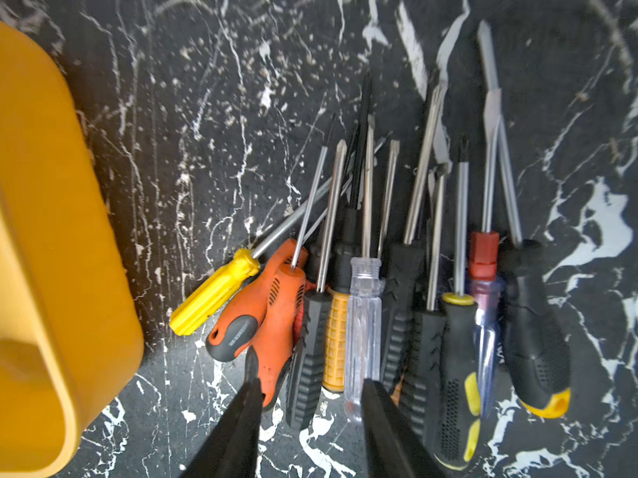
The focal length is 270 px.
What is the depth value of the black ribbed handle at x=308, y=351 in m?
0.139 m

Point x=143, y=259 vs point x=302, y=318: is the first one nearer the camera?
no

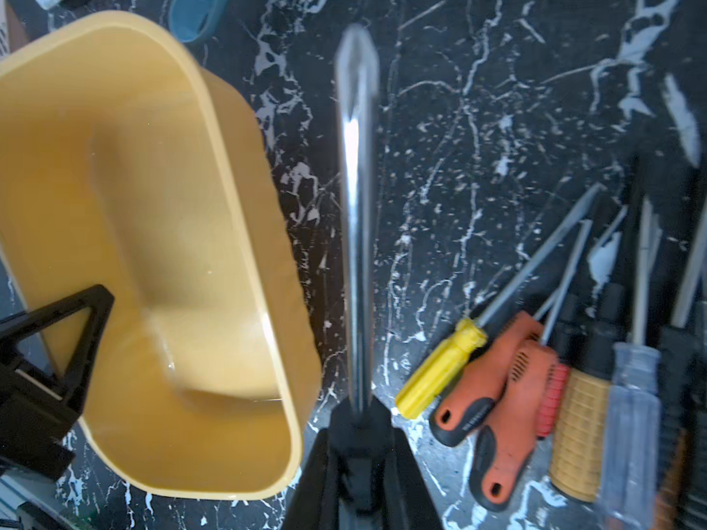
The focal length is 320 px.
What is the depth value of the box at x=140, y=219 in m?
0.241 m

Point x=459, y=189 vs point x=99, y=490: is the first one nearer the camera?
yes

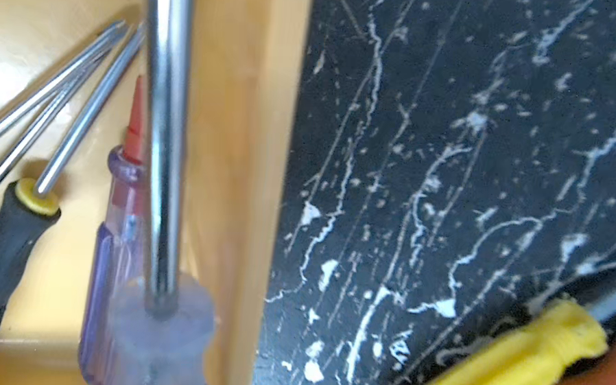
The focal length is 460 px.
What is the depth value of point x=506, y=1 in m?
0.169 m

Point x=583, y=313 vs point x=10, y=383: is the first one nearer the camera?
no

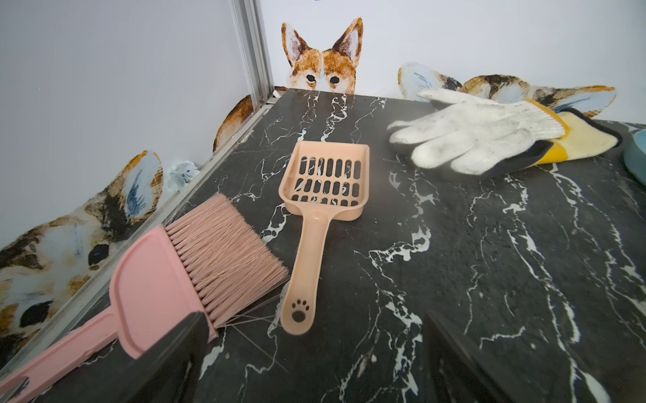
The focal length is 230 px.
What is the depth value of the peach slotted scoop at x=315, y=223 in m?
0.193 m

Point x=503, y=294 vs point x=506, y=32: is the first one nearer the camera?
yes

